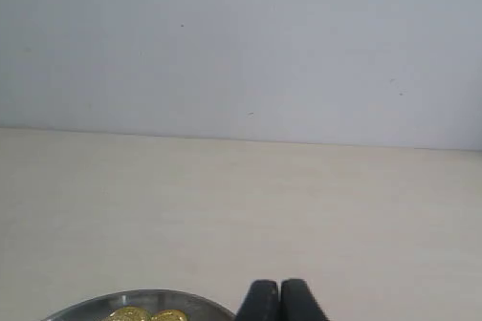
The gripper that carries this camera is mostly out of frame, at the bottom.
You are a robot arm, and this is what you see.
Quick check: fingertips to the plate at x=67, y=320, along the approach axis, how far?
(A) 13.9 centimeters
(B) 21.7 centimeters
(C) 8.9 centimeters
B

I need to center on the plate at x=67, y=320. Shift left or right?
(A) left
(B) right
A

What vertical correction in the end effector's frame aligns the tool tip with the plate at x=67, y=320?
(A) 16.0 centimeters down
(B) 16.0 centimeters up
A

